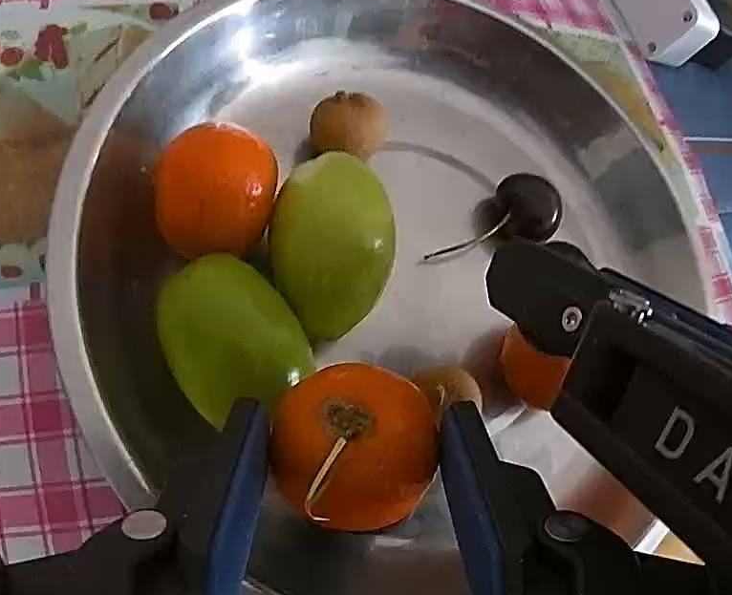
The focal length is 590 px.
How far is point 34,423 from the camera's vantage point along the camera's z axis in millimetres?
146

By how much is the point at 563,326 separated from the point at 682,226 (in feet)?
0.406

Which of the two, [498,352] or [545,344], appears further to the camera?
[498,352]

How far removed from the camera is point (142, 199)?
0.166 metres

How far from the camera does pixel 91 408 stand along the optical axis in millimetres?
125

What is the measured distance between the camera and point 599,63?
28.5 centimetres

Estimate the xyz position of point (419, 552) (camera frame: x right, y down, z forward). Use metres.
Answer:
(0.017, 0.080, 0.171)

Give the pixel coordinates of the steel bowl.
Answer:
(183, 116)

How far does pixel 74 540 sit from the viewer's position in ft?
0.459

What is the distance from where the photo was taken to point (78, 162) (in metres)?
0.142

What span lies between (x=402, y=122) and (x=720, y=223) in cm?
19.2

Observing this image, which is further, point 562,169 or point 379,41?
point 562,169

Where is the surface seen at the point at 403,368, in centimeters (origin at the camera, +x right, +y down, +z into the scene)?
(1.2, 2.3, 19.1)

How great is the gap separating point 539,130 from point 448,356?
11.0 centimetres

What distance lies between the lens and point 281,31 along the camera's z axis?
0.637 ft

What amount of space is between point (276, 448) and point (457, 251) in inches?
4.85

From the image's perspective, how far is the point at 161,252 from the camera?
17.1 cm

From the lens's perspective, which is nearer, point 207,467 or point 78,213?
point 207,467
